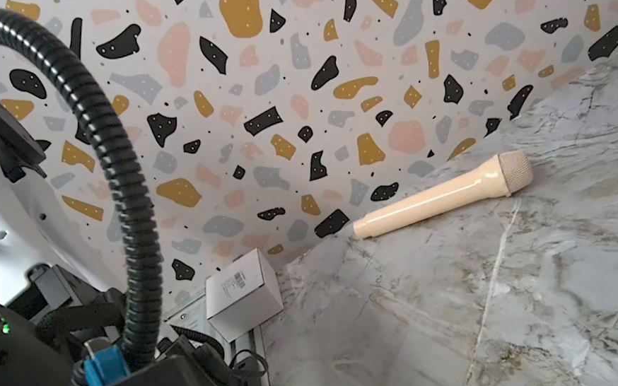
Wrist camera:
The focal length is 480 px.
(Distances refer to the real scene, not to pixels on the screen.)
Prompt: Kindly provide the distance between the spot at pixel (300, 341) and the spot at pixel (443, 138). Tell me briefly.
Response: Just about 38.6 cm.

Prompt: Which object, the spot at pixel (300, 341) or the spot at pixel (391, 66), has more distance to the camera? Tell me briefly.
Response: The spot at pixel (391, 66) is further away.

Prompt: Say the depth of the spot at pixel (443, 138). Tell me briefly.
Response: Roughly 76.1 cm.

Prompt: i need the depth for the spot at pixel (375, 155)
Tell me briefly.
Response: 75.3 cm or so.

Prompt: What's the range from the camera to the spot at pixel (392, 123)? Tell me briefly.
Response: Estimated at 73.9 cm.

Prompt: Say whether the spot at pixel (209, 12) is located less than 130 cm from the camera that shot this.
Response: Yep.

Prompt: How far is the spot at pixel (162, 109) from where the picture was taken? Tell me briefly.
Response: That's 67.7 cm.

